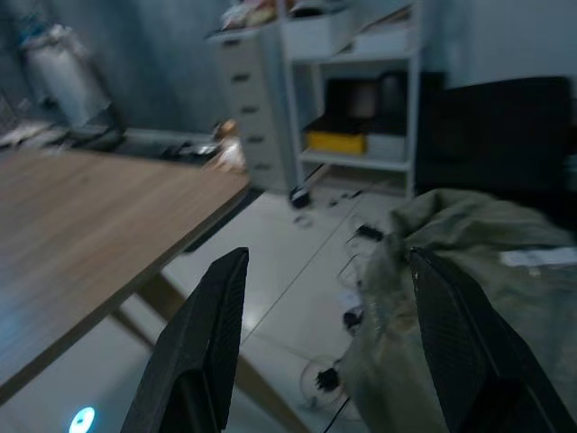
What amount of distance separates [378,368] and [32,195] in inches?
24.21

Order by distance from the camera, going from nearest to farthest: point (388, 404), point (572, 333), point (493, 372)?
point (493, 372)
point (572, 333)
point (388, 404)

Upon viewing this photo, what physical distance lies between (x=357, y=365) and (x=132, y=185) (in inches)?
21.37

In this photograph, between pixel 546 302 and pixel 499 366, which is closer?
pixel 499 366

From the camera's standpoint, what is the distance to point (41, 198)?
0.534m

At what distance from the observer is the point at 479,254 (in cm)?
59.6

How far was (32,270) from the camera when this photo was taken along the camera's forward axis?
1.231ft

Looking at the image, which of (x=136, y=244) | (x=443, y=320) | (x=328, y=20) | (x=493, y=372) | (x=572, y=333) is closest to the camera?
(x=493, y=372)

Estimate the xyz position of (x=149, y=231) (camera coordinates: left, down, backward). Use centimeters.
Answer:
(15.2, 2.0, -39.4)

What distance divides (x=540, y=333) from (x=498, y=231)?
16.7cm

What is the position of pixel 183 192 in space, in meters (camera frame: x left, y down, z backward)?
(0.132, -0.025, -0.454)

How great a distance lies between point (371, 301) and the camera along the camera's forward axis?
65.3 cm

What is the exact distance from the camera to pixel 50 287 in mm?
344

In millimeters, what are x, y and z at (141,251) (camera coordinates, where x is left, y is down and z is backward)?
(150, 39, -367)

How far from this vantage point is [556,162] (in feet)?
3.282

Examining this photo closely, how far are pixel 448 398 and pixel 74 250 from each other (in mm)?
412

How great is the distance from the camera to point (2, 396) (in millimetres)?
258

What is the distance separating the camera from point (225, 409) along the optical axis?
0.257 ft

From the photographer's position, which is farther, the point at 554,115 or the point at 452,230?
the point at 554,115

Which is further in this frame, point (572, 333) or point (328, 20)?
point (328, 20)

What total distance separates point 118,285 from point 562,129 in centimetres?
114.4

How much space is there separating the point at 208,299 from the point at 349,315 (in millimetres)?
1064

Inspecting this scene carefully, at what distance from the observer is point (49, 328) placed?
297mm
